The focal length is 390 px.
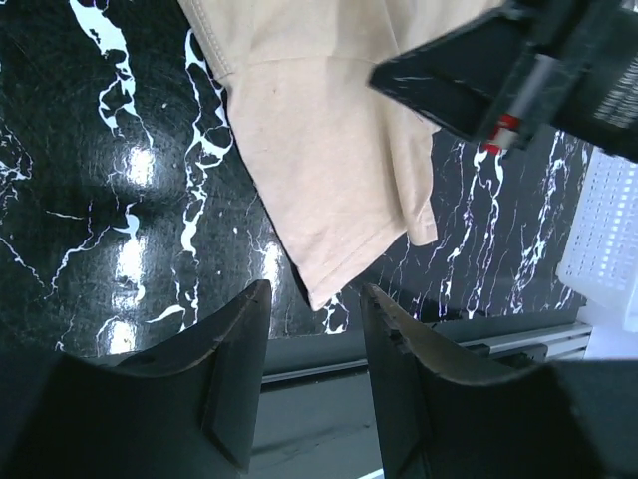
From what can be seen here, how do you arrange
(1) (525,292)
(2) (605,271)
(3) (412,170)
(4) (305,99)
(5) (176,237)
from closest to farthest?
(5) (176,237), (4) (305,99), (3) (412,170), (1) (525,292), (2) (605,271)

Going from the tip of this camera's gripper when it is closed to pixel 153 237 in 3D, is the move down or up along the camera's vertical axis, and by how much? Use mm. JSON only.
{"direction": "up", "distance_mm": 23}

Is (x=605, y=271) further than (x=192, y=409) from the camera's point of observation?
Yes

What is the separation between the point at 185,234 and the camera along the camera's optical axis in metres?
0.24

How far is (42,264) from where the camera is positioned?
196mm

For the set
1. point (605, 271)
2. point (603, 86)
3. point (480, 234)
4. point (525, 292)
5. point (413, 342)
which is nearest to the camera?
point (413, 342)

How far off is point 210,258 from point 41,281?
0.09 meters

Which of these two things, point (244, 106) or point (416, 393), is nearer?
point (416, 393)

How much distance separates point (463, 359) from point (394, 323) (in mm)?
26

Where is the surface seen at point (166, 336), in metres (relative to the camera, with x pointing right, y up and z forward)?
(-0.097, -0.059, 0.245)

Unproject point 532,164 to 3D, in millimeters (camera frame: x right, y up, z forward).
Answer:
(258, 96, 468)

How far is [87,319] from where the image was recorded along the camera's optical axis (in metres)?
0.21

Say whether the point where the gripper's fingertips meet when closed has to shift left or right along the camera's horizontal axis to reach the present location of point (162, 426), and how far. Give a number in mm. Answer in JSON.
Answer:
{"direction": "left", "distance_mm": 21}

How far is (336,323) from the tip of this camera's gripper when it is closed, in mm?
189

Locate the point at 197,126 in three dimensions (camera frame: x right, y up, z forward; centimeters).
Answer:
(-7.2, 6.8, 22.6)

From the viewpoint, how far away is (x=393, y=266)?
0.36 meters

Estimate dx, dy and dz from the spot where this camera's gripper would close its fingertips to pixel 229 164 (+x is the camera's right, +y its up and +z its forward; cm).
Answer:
(-5.5, 6.9, 9.4)

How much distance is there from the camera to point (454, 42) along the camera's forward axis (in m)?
0.20

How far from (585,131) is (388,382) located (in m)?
0.17

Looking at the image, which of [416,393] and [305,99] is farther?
[305,99]

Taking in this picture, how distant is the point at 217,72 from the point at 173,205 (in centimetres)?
8.1

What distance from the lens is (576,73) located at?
17.1 cm

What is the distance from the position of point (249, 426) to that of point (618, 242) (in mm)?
781

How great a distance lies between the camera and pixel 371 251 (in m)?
0.33

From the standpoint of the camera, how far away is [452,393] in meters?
0.05

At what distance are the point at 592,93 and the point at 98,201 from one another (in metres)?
0.25

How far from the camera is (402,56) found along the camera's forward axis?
219 mm
